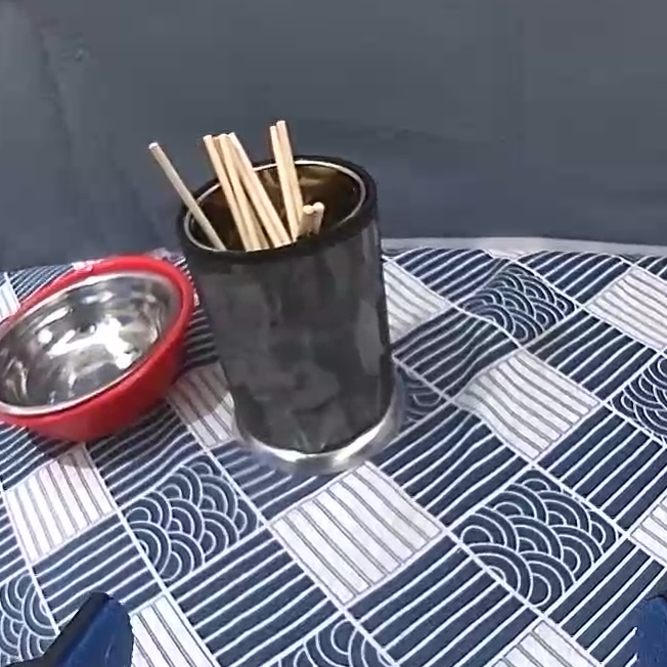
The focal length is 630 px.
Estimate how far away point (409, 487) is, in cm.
37.9
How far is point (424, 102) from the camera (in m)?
0.44
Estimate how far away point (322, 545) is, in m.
0.36
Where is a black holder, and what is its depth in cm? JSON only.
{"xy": [301, 316], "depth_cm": 30.7}
